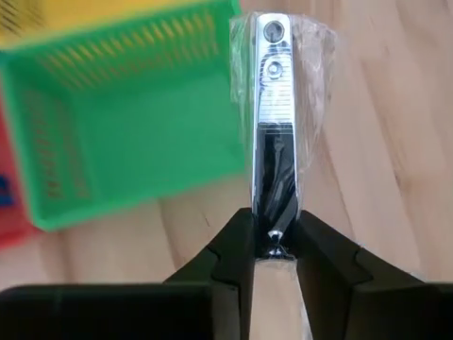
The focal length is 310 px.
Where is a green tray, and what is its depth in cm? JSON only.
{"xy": [122, 113], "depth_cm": 23.5}
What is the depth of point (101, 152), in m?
0.231
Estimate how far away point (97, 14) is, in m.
0.246
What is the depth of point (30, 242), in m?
0.222
